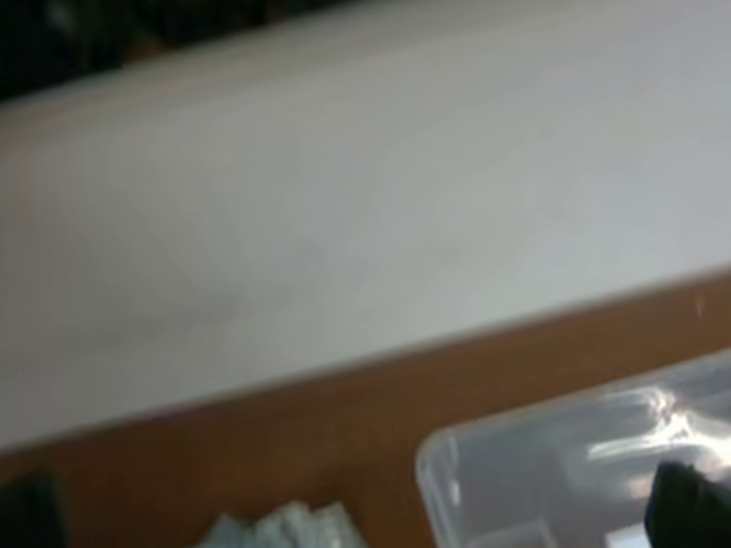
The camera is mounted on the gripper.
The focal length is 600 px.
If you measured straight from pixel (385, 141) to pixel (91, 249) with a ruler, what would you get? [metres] I'd say 0.326 m.
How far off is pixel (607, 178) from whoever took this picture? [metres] Roughly 0.656 m.
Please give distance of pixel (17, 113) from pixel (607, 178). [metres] They're about 0.594 m apart.
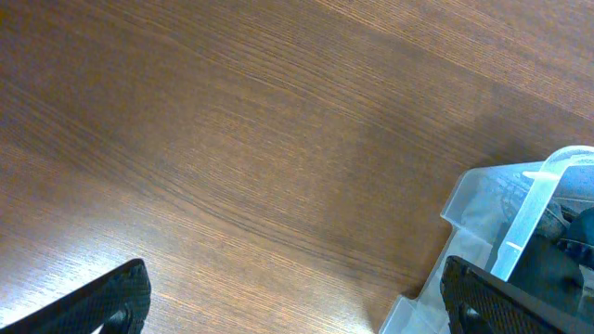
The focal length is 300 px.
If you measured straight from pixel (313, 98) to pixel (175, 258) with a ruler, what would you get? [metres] I'd say 0.241 m.
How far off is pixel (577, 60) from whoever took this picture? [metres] Roughly 0.351 m.
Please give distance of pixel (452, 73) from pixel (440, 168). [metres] They're about 0.111 m apart.
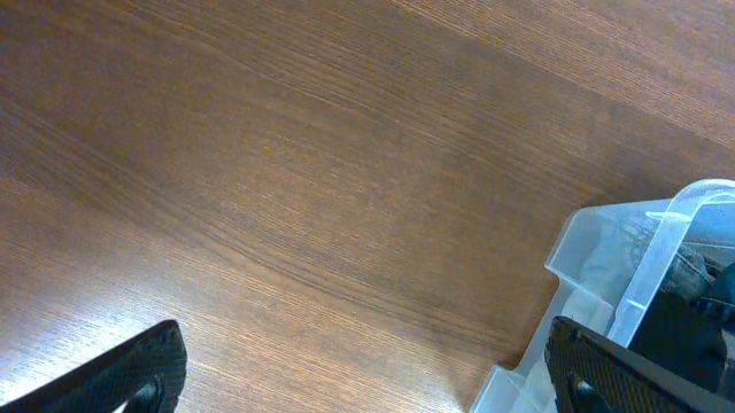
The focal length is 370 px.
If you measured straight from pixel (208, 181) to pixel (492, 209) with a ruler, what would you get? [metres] I'd say 0.264 m.
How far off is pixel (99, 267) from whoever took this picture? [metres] Roughly 0.340 m.
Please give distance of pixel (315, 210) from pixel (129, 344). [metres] They're about 0.269 m apart.
